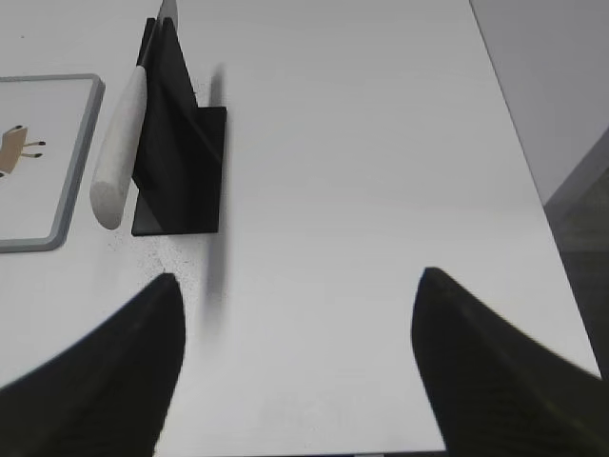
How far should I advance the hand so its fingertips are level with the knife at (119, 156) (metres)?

about 0.187 m

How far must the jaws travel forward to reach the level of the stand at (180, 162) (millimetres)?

about 307 mm

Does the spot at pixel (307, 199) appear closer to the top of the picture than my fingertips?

yes

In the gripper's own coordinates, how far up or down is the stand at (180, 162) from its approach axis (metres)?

down by 0.062 m

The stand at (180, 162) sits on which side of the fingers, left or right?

left

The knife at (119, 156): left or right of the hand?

left

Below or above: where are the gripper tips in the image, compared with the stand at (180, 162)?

below

